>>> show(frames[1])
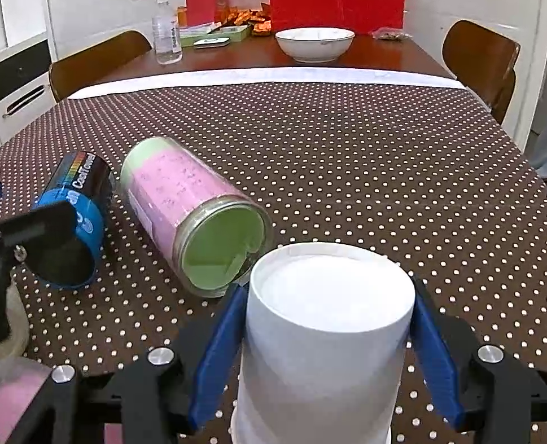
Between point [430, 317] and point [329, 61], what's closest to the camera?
point [430, 317]
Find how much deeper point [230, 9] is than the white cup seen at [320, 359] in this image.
around 1009 millimeters
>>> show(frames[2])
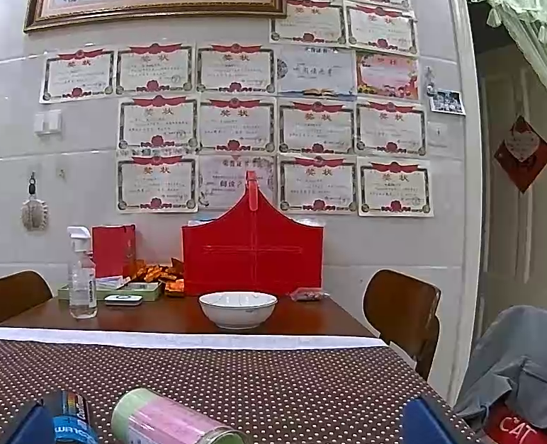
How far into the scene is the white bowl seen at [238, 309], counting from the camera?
around 879 millimeters
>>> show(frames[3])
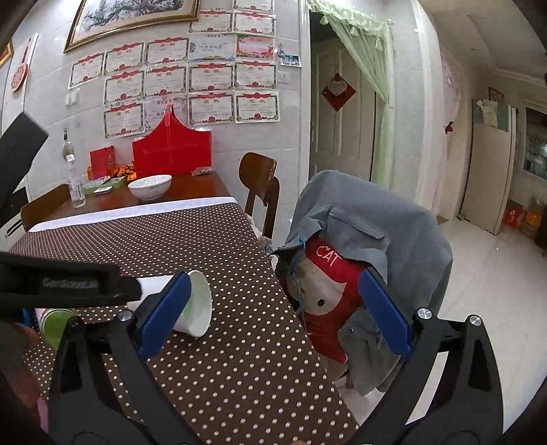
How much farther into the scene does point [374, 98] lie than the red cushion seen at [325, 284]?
around 1118 millimeters
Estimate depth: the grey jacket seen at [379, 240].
around 395 millimeters
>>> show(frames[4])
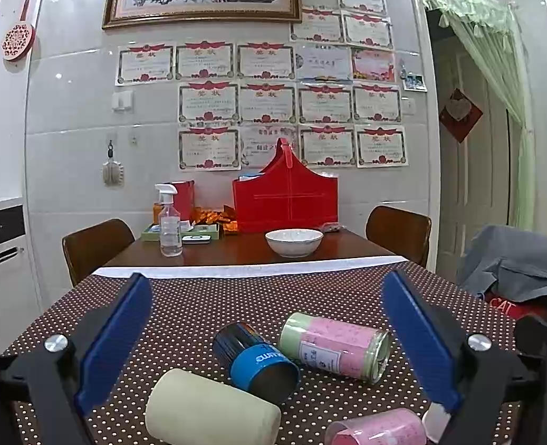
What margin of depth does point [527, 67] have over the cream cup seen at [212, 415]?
around 1308 millimeters
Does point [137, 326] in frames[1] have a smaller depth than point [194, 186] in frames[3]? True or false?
true
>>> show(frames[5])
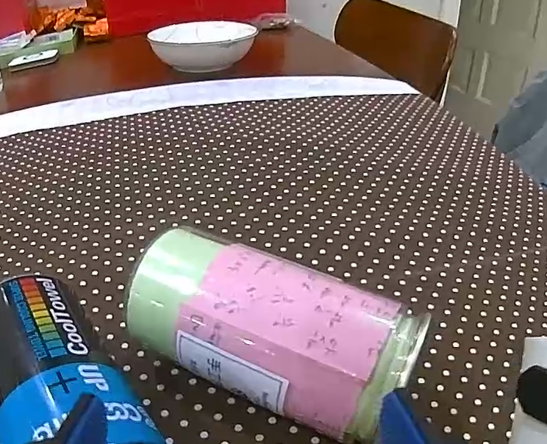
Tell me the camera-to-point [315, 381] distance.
around 171 millimeters
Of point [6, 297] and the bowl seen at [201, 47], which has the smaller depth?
point [6, 297]
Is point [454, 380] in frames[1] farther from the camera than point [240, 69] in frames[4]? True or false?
false
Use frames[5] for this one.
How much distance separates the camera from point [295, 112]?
around 525 millimeters
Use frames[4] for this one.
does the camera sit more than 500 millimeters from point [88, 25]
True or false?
true
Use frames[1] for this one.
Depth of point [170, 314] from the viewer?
around 222 millimeters
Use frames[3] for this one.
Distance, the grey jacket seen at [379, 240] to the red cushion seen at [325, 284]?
around 177 millimeters
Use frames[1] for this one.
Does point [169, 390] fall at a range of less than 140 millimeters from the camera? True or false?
true
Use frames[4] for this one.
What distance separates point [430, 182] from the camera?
around 1586 millimeters
